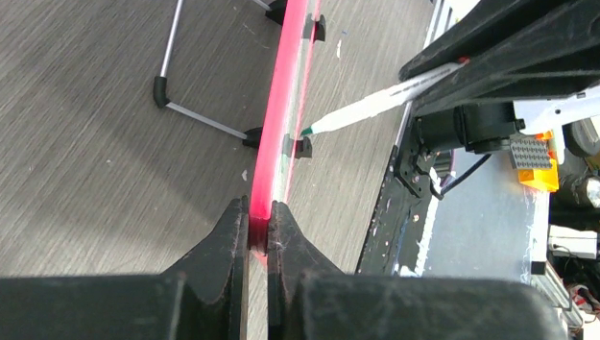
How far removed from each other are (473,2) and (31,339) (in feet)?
2.914

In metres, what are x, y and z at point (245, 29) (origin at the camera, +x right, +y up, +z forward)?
(-0.057, 0.145, 0.420)

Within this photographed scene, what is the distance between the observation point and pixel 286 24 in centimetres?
13.2

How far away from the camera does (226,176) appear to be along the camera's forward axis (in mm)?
380

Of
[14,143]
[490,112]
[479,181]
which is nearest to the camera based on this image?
[14,143]

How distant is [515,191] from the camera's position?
904mm

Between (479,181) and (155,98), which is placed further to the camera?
(479,181)

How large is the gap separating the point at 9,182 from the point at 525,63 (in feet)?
0.968

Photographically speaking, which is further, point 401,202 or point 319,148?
point 401,202

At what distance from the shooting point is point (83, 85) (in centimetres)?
29.5

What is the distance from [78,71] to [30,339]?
12.29 inches

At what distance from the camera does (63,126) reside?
0.925 feet

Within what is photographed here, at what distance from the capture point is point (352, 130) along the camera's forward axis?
0.530m

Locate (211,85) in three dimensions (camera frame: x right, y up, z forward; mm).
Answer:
(-83, 80, 381)

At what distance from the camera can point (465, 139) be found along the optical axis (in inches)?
22.80

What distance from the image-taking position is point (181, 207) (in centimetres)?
34.3

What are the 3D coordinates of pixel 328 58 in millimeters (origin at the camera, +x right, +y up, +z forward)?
(34, 138, 514)

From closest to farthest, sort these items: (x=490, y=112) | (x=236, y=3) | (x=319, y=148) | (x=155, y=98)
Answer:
1. (x=155, y=98)
2. (x=236, y=3)
3. (x=319, y=148)
4. (x=490, y=112)

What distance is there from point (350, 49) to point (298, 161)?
7.58 inches

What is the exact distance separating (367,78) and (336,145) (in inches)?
4.94

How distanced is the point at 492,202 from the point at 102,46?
733mm

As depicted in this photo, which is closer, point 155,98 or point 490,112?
point 155,98

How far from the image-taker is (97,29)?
0.307 m
